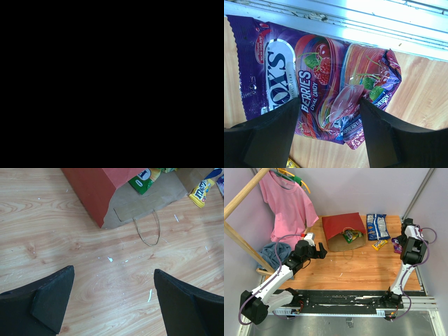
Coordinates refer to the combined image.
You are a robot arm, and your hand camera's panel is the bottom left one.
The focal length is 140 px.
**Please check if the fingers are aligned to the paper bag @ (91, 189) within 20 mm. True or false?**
False

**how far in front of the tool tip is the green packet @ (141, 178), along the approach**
~32.1 cm

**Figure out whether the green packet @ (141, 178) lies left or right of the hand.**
Right

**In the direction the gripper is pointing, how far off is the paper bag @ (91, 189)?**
~15.2 cm

